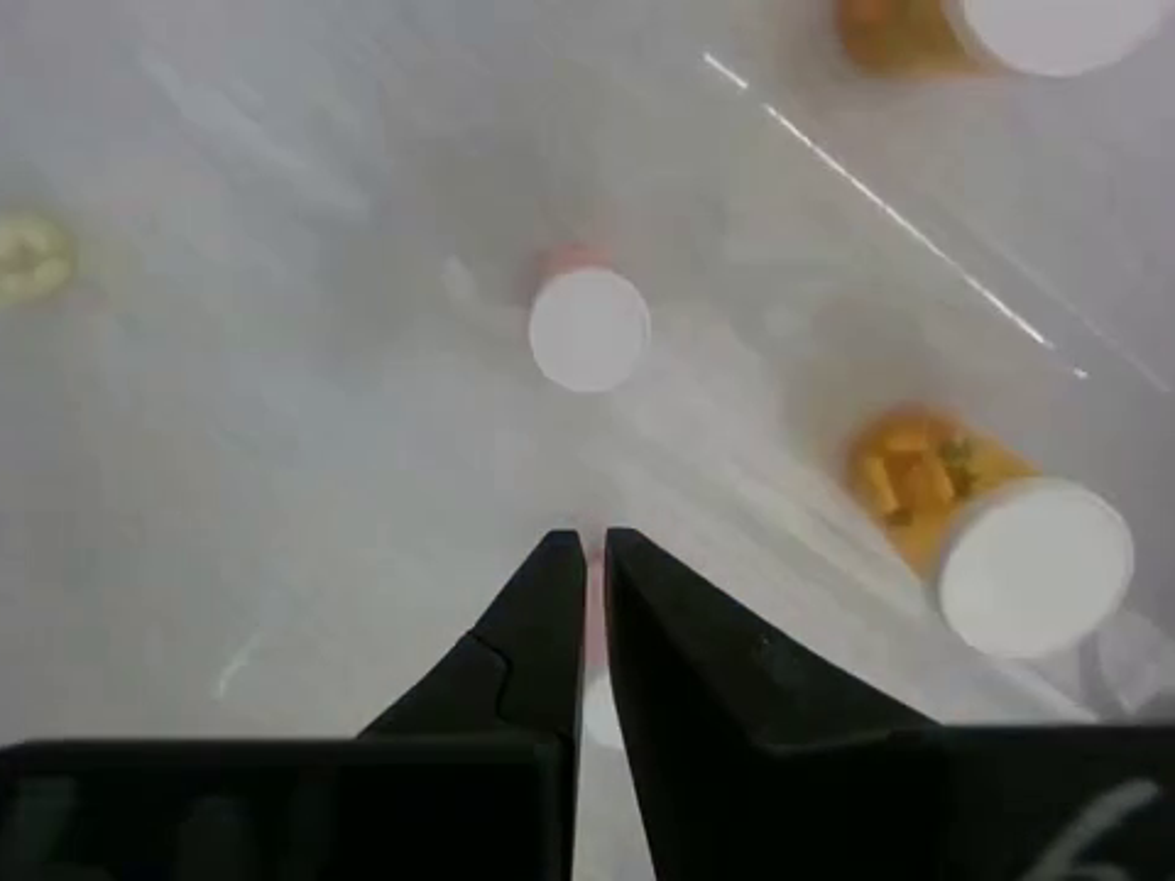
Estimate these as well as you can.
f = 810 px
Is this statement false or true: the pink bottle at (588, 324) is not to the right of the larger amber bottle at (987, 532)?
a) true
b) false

a

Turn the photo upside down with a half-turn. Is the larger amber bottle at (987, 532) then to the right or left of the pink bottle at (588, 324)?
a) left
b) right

a

